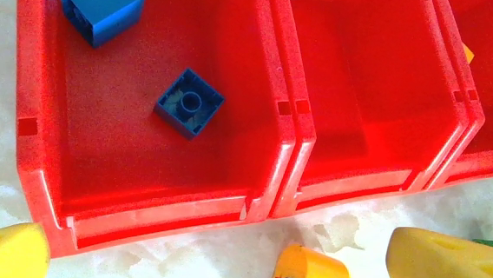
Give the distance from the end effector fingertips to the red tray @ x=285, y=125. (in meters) About 0.085m from the red tray @ x=285, y=125.
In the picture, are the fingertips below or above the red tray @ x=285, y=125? The fingertips appear below the red tray @ x=285, y=125 in the picture.
